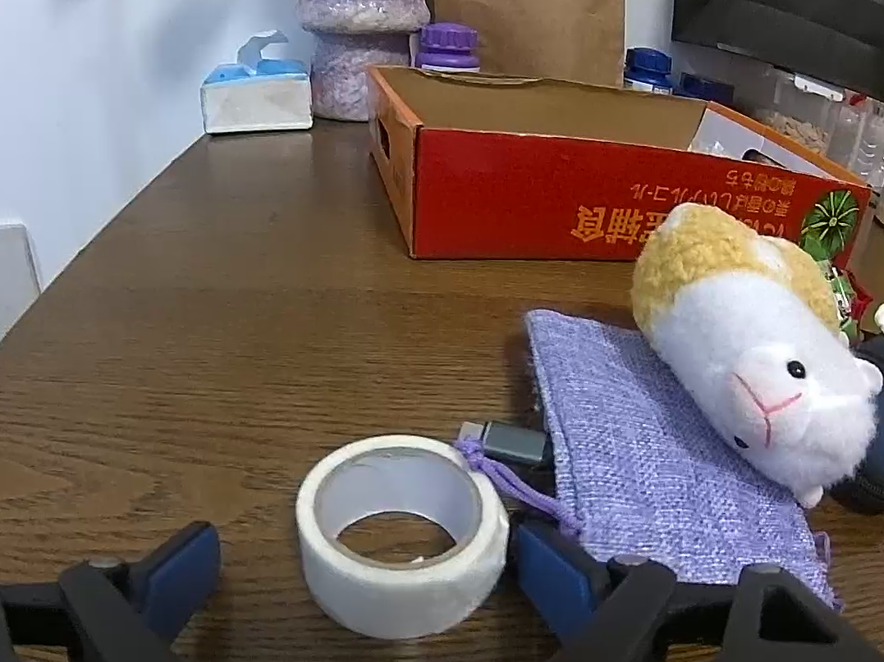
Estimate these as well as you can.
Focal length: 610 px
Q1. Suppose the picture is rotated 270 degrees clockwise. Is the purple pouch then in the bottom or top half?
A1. top

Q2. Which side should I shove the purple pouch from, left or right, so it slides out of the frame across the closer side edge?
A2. left

